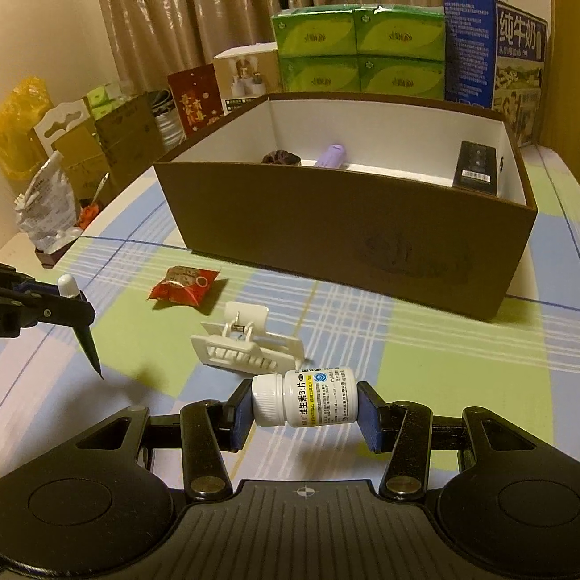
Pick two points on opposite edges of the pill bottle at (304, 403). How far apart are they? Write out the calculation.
Real span ≈ 2.3 cm
Opposite edges: (303, 370), (306, 426)
Span in the image = √((306 − 303)² + (426 − 370)²) = 56 px
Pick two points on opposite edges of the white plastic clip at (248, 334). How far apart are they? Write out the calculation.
Real span ≈ 5.2 cm
Opposite edges: (242, 371), (255, 304)
Span in the image = √((255 − 242)² + (371 − 304)²) = 68 px
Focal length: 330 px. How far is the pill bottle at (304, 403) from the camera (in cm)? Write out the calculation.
Distance = focal length × real span / span in the image = 330 × 2.3 / 56 = 13.6 cm
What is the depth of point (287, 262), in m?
0.318
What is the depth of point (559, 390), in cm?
20.7
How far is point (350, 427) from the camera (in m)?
0.219
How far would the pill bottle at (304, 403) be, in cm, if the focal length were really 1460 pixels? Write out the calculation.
Distance = focal length × real span / span in the image = 1460 × 2.3 / 56 = 60.0 cm
